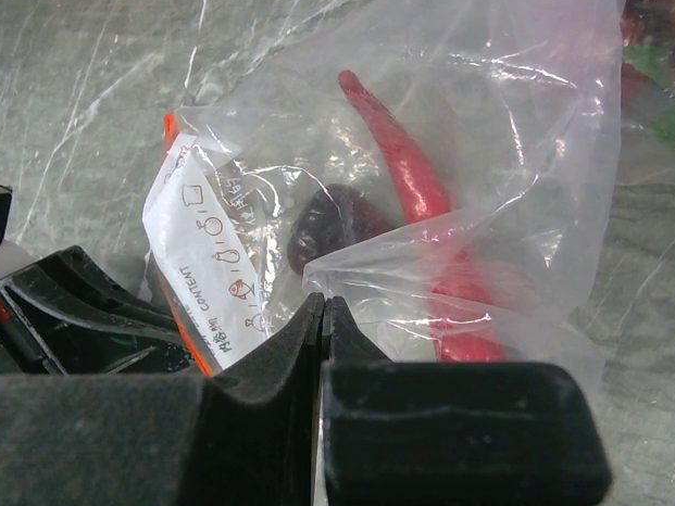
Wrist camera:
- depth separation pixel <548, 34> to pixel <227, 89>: 108 mm.
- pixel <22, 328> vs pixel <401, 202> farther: Pixel <22, 328>.
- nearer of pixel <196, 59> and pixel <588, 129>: Pixel <588, 129>.
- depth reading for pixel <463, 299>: 184 mm.
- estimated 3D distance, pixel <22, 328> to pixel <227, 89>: 190 mm.
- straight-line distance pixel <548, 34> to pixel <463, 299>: 122 mm.
